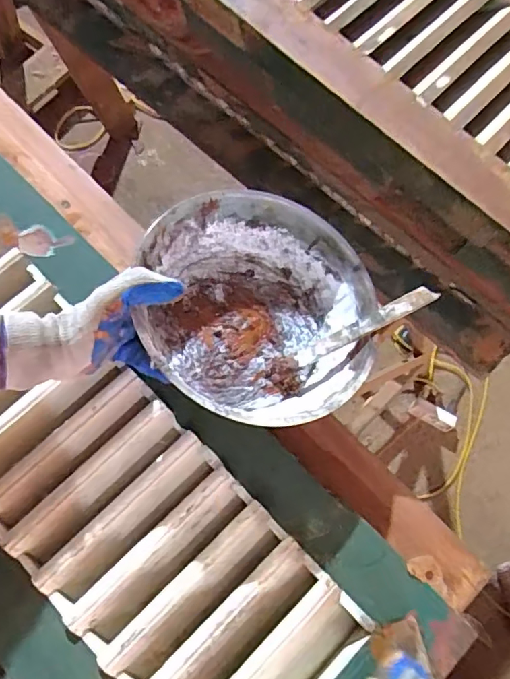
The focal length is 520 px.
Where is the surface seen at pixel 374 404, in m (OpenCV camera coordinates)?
(0.270, 0.148, 1.190)

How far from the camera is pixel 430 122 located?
1.692 feet

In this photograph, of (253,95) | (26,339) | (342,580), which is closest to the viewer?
(26,339)

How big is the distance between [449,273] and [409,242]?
5.6 centimetres

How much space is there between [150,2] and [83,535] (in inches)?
24.29

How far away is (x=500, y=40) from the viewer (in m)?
0.557

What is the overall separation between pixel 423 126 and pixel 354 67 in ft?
0.302

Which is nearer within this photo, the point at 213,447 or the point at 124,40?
the point at 213,447

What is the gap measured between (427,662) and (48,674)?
298mm

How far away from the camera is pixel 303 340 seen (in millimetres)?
500

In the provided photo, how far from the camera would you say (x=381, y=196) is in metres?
0.592

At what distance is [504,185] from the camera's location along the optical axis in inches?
19.42

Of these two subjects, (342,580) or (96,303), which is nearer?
(96,303)

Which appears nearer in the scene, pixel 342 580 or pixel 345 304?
pixel 342 580

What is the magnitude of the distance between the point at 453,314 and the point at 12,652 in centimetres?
55.1

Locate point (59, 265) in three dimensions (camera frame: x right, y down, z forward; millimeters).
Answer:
(-188, -71, 501)

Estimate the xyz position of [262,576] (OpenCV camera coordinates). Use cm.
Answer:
(0.6, 19.3, 42.1)

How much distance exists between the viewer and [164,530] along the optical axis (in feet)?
1.414

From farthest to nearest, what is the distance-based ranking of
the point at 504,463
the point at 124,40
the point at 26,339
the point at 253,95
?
the point at 504,463 > the point at 124,40 > the point at 253,95 > the point at 26,339

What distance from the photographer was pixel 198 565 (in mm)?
423

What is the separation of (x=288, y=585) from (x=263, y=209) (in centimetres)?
32.9

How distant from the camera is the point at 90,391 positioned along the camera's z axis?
1.537 feet

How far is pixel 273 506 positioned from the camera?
44.6 cm
